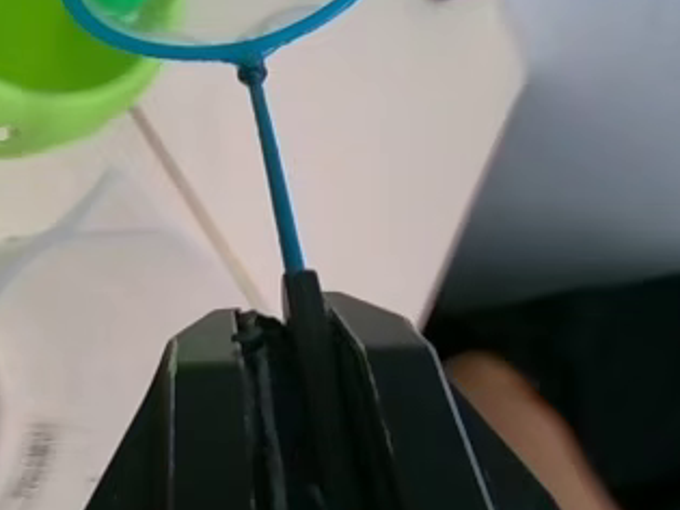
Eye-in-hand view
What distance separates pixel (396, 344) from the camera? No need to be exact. Estimated at 3in.
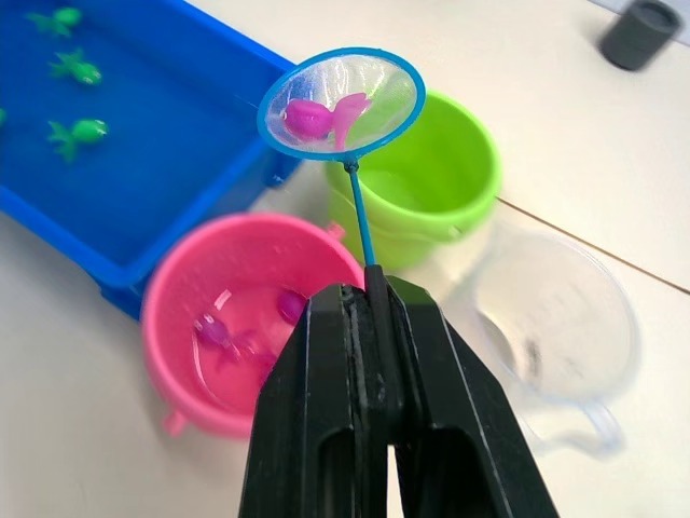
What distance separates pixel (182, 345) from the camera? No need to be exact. Estimated at 8in.
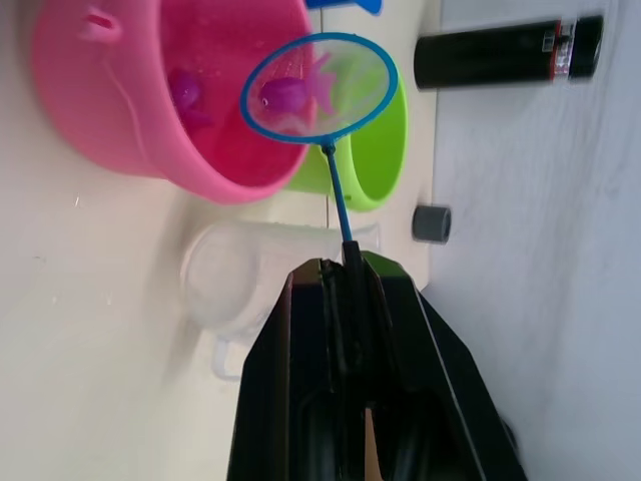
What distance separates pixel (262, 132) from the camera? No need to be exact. Estimated at 6in.
